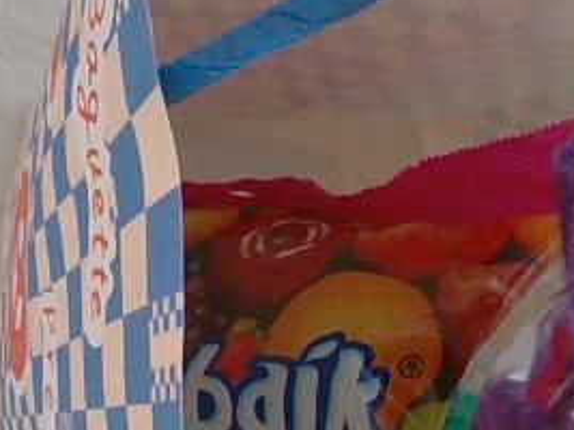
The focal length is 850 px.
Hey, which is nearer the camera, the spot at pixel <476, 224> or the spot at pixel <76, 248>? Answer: The spot at pixel <76, 248>, I think.
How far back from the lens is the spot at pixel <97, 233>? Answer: Its depth is about 11.5 centimetres.
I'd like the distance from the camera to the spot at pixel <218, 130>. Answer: 39.2 centimetres, roughly.
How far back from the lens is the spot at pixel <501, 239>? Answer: It's roughly 21.6 centimetres from the lens.
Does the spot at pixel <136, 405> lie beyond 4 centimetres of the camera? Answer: Yes.
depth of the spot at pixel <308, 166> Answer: The camera is 39.8 centimetres from the spot at pixel <308, 166>.
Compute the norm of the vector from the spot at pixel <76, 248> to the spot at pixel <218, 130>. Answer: roughly 26.7 centimetres
